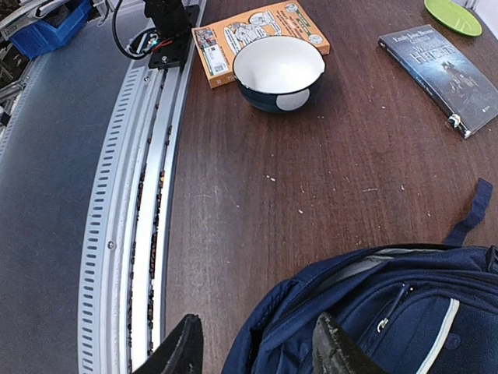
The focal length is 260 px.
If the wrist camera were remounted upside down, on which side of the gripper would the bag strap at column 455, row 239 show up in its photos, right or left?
left
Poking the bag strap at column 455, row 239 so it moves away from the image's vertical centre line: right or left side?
left
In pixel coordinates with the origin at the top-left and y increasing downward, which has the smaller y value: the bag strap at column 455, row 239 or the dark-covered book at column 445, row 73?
the dark-covered book
